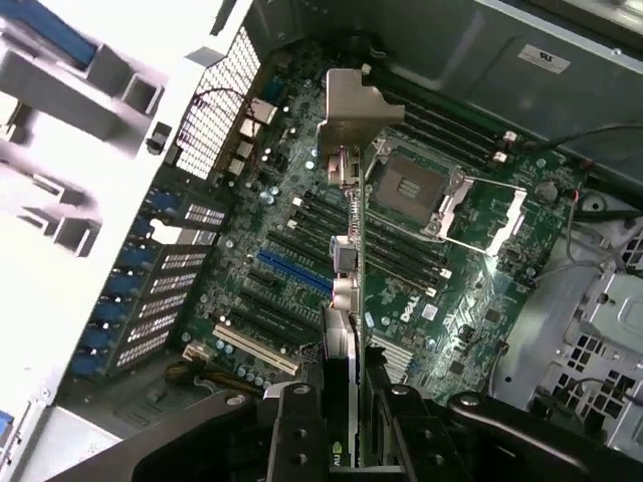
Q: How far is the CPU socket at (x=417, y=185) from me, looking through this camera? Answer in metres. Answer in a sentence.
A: The CPU socket at (x=417, y=185) appears at a camera distance of 0.368 metres.
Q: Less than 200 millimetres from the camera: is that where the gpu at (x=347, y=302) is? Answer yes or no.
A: Yes
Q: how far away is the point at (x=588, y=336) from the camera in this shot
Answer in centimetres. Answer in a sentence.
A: The distance between the lens and the point at (x=588, y=336) is 35.8 centimetres.
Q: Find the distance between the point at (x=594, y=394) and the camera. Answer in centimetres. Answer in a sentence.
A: The point at (x=594, y=394) is at a depth of 32.1 centimetres.
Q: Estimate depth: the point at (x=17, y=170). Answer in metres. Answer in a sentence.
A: In camera coordinates, the point at (x=17, y=170) has a depth of 0.391 metres.
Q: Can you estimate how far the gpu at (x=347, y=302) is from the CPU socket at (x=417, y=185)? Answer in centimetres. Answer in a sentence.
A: The distance of the CPU socket at (x=417, y=185) from the gpu at (x=347, y=302) is about 24.3 centimetres.
